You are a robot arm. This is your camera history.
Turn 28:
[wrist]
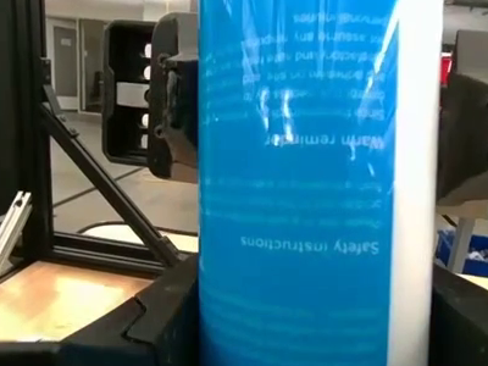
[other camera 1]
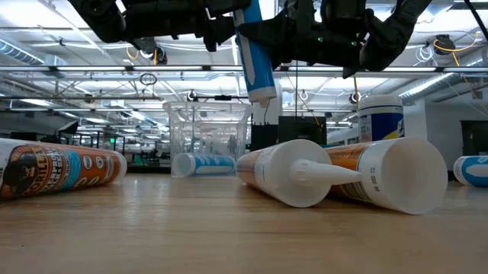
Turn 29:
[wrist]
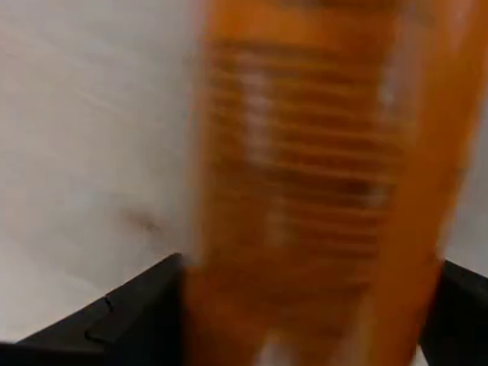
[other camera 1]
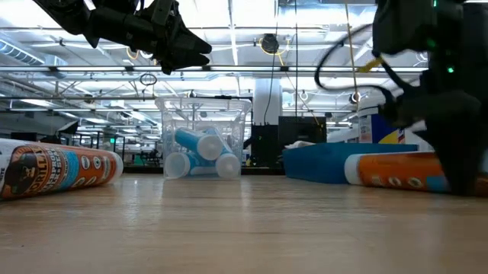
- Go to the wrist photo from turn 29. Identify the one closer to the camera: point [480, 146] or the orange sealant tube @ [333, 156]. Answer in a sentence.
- In the depth comparison of point [480, 146] and the orange sealant tube @ [333, 156], the closer one is the orange sealant tube @ [333, 156].
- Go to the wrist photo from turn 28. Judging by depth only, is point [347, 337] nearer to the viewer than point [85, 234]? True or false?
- True.
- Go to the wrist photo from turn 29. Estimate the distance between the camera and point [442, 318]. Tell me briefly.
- In camera coordinates, point [442, 318] has a depth of 8.2 centimetres.
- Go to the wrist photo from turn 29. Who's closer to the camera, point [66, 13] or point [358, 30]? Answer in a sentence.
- Weighing point [66, 13] against point [358, 30] for camera distance, the nearer is point [358, 30].
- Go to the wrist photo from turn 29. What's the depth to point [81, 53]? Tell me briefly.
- The depth of point [81, 53] is 10.4 centimetres.
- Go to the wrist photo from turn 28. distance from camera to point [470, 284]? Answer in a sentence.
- Judging by eye, point [470, 284] is 7.7 centimetres from the camera.
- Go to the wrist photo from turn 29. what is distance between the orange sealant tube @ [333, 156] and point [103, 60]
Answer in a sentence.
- The segment joining the orange sealant tube @ [333, 156] and point [103, 60] has a length of 6.5 centimetres.
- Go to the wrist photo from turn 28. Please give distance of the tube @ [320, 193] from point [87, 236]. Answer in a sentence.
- The 3D distance between the tube @ [320, 193] and point [87, 236] comes to 66.8 centimetres.
